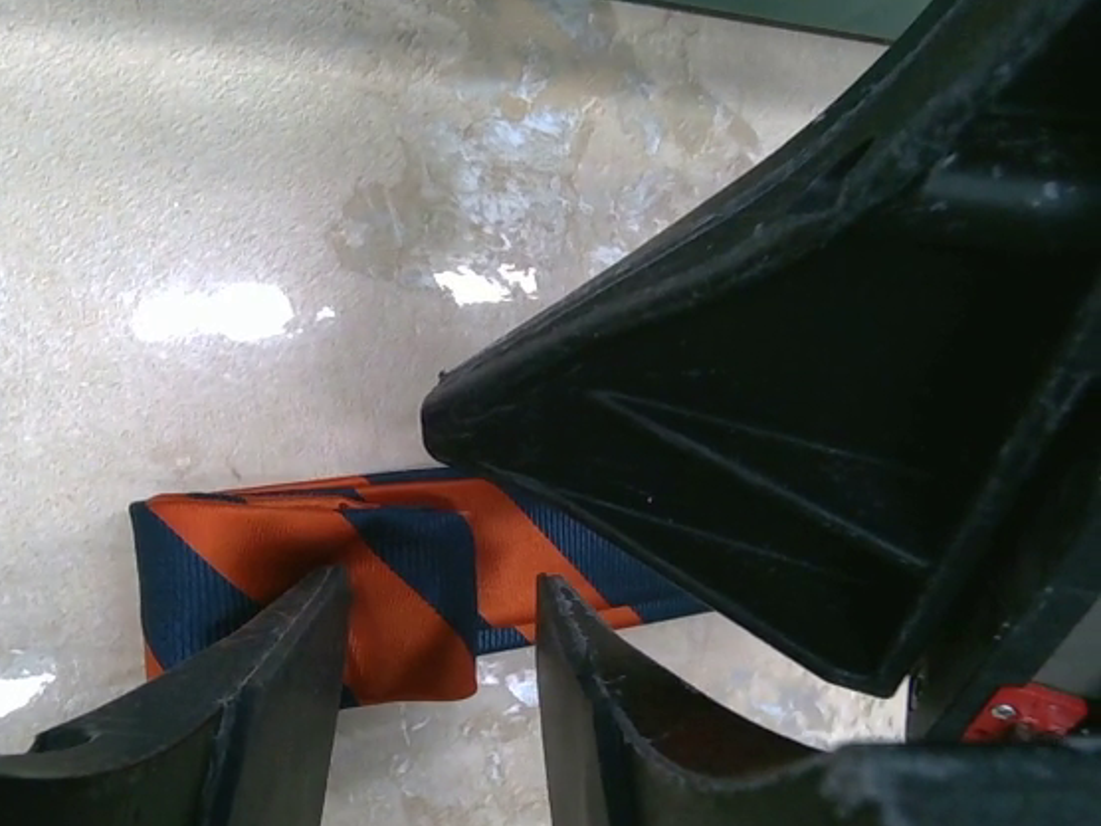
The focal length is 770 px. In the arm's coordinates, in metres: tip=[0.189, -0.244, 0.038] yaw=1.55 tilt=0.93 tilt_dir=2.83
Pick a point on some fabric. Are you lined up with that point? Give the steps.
Fabric: pixel (444, 551)
Spot straight below the gripper: (423, 589)
Error right in the picture ~ 0.005 m
Error up in the picture ~ 0.007 m
Picture right, in the arm's axes = (cos(yaw), sin(yaw)) = (cos(1.55), sin(1.55)) = (0.021, 1.000)
Picture up, in the arm's axes = (-sin(yaw), cos(yaw)) = (-1.000, 0.021)
Move = error right * picture right + error up * picture up = 0.005 * (0.021, 1.000) + 0.007 * (-1.000, 0.021) = (-0.007, 0.005) m
New position = tip + move = (0.189, -0.244) + (-0.007, 0.005) = (0.182, -0.239) m
Distance to move = sqrt((-0.007)**2 + 0.005**2) = 0.009 m
Lined up (within 0.02 m)? 0.009 < 0.02, so yes
